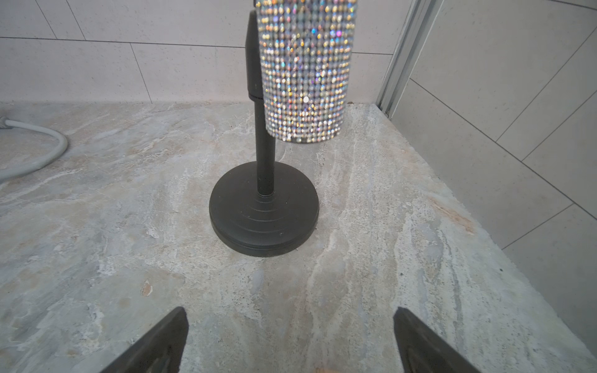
The glittery microphone seen at 305,29 closer than 4 centimetres to the fingertips? -> nope
Determine how far the end effector tips are from the black round-based stand seen at 264,201. A rough figure will do. -> I'd put it at 12 centimetres.
